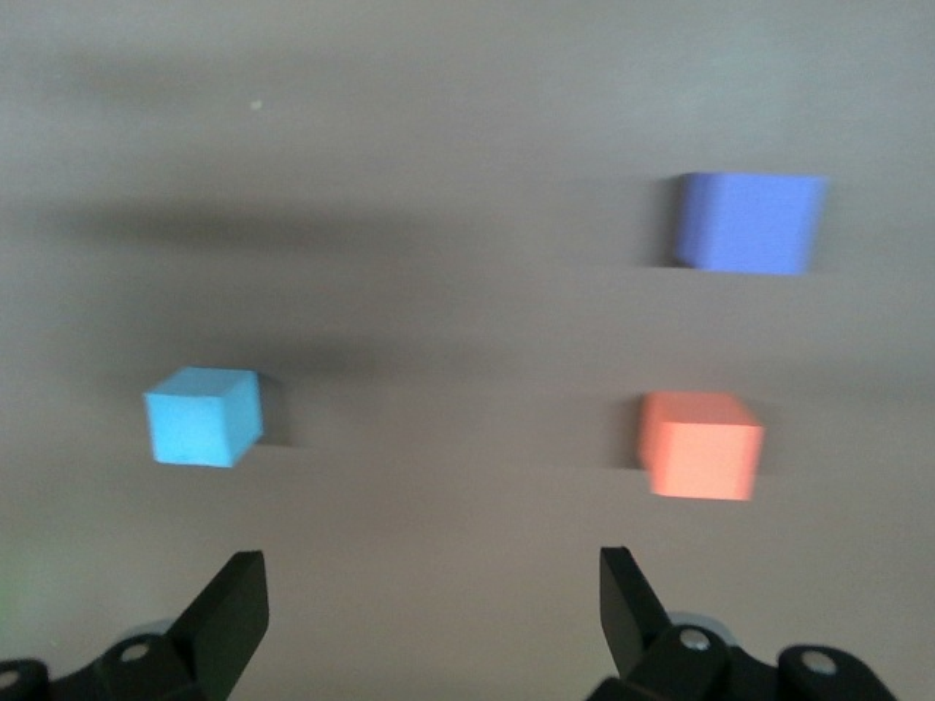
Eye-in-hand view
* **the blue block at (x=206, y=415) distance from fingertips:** 32.5 cm
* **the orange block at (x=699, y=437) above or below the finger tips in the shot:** above
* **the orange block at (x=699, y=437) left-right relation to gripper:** right
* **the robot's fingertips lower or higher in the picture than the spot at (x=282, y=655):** higher
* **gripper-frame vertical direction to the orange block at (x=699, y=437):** down
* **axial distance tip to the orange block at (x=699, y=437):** 22.9 cm
